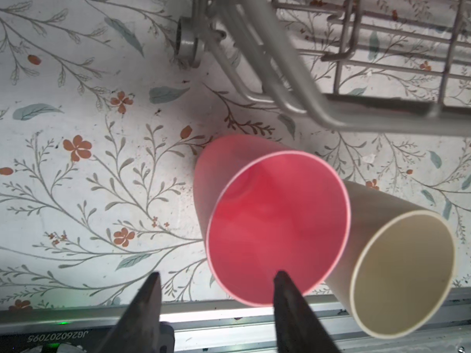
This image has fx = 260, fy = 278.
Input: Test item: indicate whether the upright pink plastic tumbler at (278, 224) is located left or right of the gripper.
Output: right
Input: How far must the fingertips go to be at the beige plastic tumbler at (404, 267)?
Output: roughly 161mm
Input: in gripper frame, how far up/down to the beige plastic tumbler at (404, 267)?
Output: 70mm down
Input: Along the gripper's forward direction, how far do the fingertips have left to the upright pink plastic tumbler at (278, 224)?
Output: roughly 80mm
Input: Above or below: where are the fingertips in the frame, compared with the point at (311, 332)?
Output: above
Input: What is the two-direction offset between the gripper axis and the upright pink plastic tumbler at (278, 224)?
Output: 45mm right and 50mm down
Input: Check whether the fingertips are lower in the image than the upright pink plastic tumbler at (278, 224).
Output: yes
